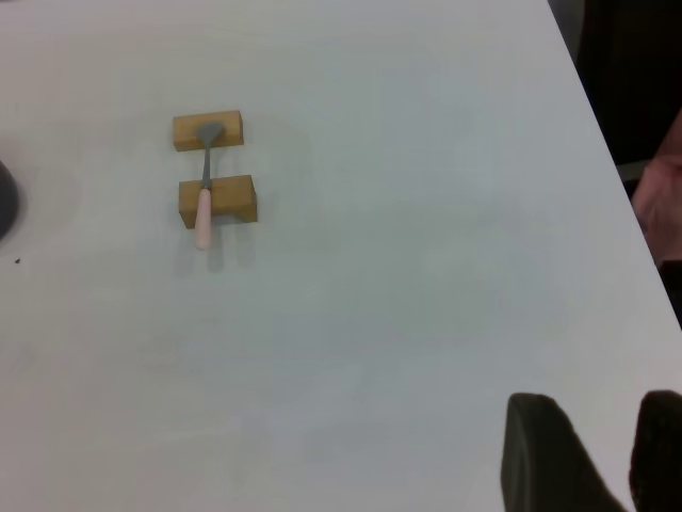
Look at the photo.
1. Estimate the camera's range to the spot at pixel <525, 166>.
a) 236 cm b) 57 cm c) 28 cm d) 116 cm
b
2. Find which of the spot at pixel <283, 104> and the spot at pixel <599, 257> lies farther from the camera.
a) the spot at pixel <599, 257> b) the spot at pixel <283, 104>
b
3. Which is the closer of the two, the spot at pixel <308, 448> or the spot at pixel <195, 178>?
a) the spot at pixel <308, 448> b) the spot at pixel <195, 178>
a
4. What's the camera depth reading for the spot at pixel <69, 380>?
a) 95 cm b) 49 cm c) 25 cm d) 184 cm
b
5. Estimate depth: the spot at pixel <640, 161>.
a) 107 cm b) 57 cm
a
